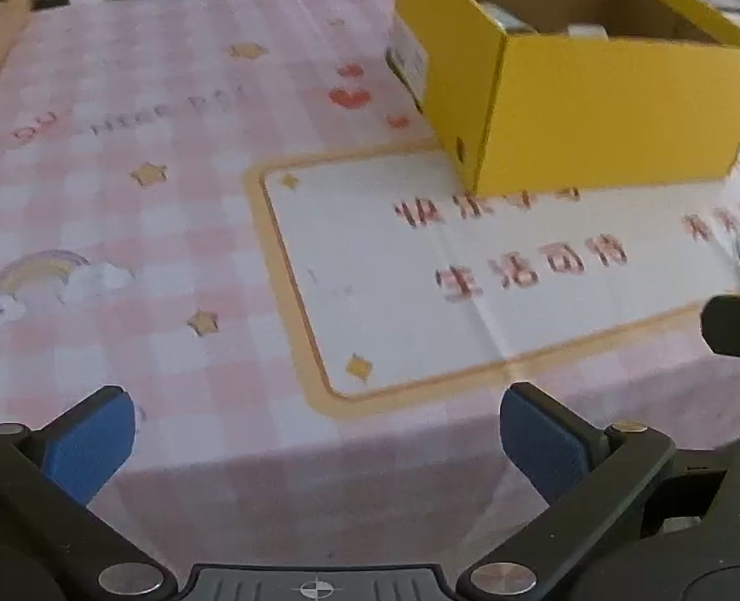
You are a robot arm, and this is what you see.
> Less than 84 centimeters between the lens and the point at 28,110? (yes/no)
Yes.
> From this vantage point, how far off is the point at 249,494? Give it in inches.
11.4 inches.
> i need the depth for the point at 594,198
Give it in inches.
16.9 inches.
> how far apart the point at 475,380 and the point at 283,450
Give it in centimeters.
10.2 centimeters.
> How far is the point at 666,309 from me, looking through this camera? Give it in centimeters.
36.1 centimeters.
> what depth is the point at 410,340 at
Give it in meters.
0.332 meters.
